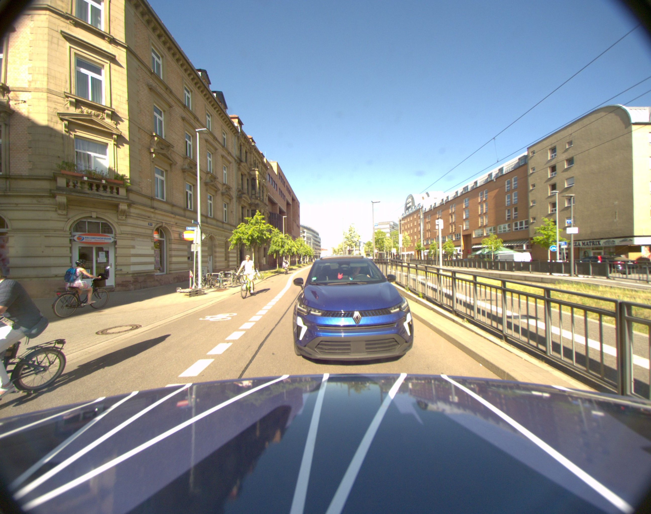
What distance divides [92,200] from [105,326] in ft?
24.6

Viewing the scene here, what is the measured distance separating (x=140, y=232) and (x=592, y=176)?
47.7 meters

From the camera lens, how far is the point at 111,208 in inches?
447

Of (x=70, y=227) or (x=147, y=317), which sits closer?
(x=147, y=317)

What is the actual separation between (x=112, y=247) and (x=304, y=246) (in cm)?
4974

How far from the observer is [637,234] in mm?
25236

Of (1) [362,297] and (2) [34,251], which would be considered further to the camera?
(2) [34,251]

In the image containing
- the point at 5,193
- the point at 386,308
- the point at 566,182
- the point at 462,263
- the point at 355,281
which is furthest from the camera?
the point at 566,182

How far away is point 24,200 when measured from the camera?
974cm

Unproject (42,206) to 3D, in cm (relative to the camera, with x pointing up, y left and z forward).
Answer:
(227, 1222, 984)

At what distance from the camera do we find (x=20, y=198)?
9.69 metres

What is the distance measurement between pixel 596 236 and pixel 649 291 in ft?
96.6

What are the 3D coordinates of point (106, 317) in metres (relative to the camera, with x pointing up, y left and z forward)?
(-1.84, 6.95, 7.20)

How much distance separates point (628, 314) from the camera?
616 centimetres

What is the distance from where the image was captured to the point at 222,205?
72.4 feet

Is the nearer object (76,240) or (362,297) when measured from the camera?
(362,297)

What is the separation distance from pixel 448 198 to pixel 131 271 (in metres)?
72.8

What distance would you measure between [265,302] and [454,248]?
5375 centimetres

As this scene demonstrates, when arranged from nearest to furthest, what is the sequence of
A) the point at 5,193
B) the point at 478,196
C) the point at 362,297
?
the point at 362,297
the point at 5,193
the point at 478,196

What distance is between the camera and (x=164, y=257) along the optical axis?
1489 centimetres

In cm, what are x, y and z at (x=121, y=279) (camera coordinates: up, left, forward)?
(-102, 1047, 1165)

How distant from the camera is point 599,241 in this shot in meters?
28.4

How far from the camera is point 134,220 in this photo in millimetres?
12180
